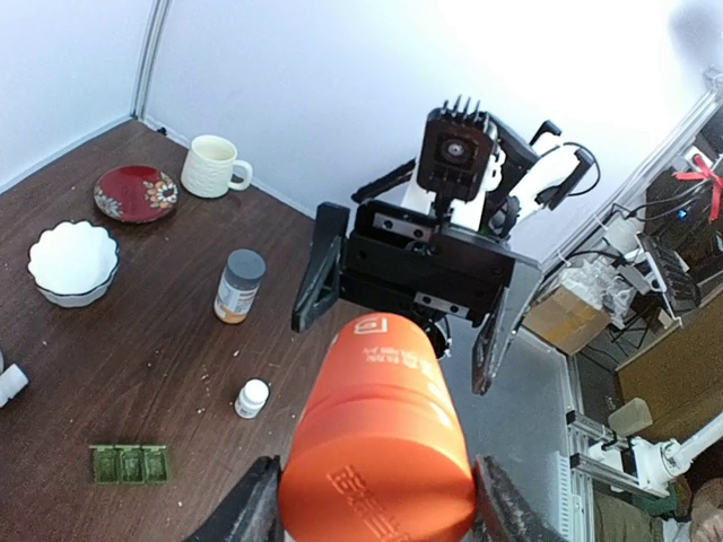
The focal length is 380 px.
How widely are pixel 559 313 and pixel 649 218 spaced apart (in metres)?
0.351

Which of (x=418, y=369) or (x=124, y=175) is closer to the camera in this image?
(x=418, y=369)

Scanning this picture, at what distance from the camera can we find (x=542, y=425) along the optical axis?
2.323 feet

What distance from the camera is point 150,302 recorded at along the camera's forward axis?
1.589ft

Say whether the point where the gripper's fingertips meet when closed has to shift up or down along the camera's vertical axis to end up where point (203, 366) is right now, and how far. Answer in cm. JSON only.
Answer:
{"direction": "down", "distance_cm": 6.0}

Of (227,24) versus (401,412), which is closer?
(401,412)

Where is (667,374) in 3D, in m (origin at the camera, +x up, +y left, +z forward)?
(-0.679, -2.171, 2.170)

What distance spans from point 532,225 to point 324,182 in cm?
44.9

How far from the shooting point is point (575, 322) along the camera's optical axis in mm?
845

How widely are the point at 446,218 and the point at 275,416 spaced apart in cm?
36.7

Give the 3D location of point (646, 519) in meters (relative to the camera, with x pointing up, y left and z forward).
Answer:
(-0.638, -0.736, 0.698)

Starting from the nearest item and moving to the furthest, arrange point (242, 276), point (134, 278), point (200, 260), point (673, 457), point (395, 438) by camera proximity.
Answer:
1. point (395, 438)
2. point (242, 276)
3. point (134, 278)
4. point (200, 260)
5. point (673, 457)

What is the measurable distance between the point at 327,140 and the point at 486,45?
1.187 ft

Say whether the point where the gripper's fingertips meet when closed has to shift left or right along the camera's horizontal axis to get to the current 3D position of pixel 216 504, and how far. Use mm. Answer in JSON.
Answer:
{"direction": "left", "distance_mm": 181}

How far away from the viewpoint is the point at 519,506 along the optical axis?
7.2 cm

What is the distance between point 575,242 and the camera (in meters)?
0.719

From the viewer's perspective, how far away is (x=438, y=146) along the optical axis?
18.0cm

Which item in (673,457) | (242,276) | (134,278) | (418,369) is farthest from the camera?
(673,457)

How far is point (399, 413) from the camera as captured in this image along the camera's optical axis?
0.287ft

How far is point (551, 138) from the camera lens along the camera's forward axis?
446mm

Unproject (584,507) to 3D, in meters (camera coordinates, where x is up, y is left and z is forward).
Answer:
(-0.462, -0.435, 0.603)

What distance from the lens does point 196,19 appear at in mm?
608

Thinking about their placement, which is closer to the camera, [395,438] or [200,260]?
[395,438]

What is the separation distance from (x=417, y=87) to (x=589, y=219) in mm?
435

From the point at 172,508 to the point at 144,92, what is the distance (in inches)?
33.87

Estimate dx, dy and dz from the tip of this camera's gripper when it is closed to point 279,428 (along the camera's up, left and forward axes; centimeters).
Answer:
(-14.0, 12.3, 37.3)

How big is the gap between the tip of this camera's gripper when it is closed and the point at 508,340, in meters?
0.113
